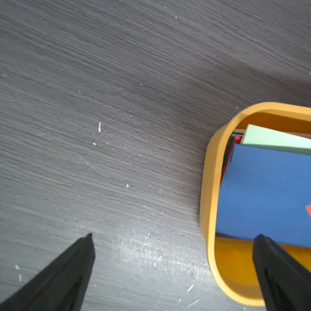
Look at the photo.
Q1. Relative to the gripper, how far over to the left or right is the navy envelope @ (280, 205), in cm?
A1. Right: 10.5 centimeters

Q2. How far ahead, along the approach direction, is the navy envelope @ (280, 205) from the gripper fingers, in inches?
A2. About 2.5 inches

